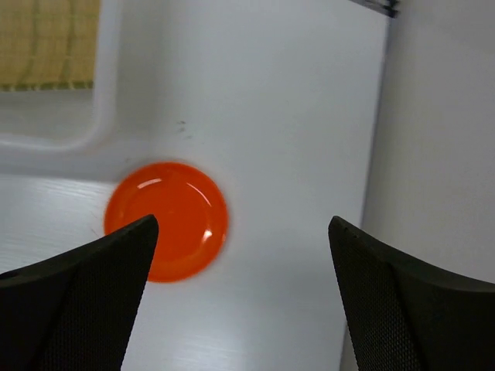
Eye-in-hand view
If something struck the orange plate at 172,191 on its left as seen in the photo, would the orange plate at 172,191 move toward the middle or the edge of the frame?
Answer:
the middle
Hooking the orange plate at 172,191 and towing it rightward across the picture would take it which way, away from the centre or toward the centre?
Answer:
toward the centre
